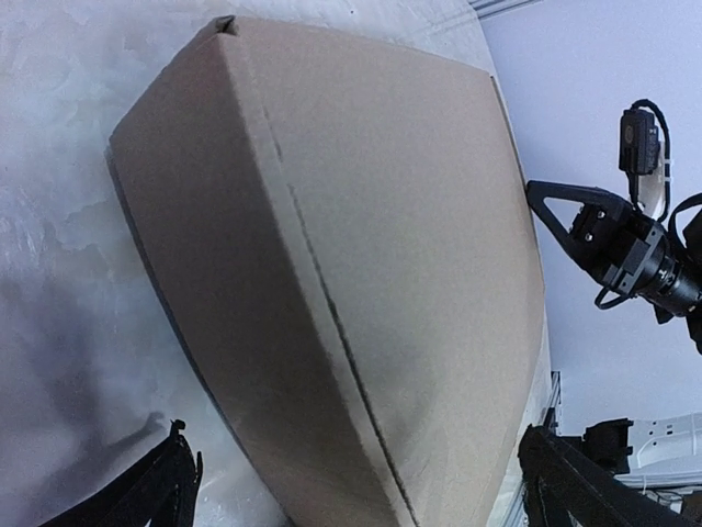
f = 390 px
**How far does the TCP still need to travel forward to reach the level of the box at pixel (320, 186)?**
The box at pixel (320, 186): 0.7 inches.

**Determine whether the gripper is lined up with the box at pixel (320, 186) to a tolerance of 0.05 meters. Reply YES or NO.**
NO

